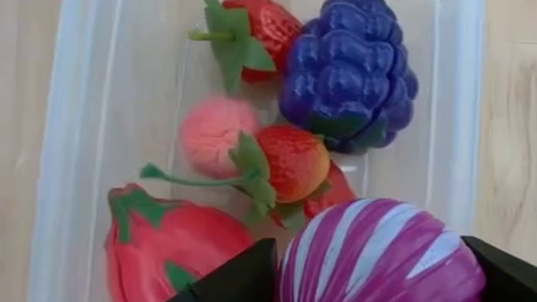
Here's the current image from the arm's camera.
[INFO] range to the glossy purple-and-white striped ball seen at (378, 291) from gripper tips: 0.030 meters
